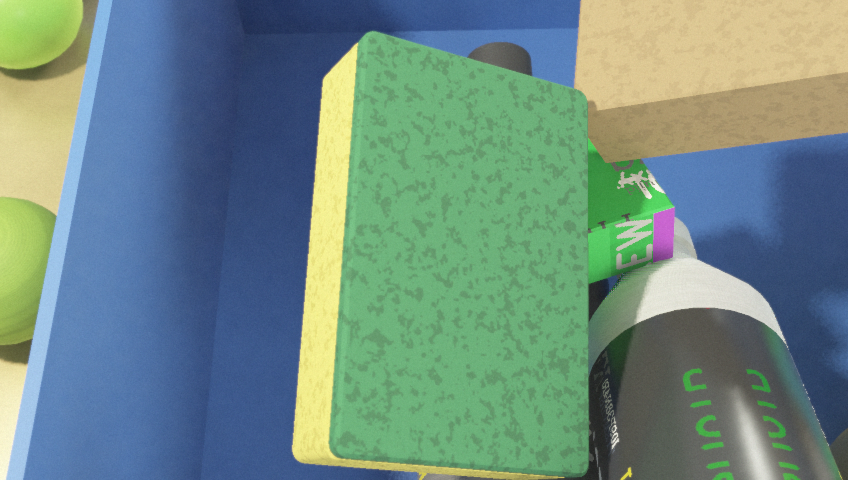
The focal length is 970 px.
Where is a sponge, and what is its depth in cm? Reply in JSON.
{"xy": [446, 270], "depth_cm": 25.6}
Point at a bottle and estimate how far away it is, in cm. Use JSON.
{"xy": [697, 380], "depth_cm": 26.5}
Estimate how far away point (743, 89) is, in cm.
27.7
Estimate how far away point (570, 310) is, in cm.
27.2
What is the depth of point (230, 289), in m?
0.431
